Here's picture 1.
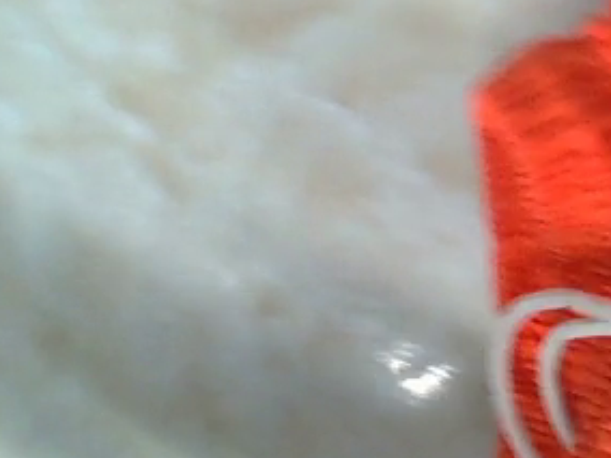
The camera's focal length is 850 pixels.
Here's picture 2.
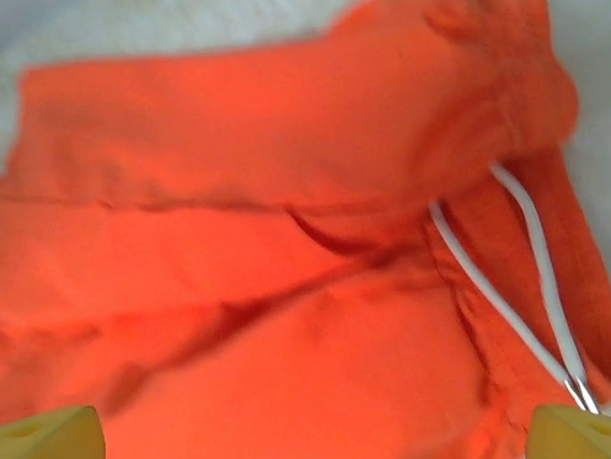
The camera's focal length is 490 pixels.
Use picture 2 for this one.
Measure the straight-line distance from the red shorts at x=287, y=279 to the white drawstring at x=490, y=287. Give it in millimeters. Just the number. 101
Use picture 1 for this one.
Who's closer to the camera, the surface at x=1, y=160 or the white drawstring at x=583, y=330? white drawstring at x=583, y=330
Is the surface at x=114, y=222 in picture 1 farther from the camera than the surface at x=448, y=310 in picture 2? yes
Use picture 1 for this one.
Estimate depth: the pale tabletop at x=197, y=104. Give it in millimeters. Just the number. 298
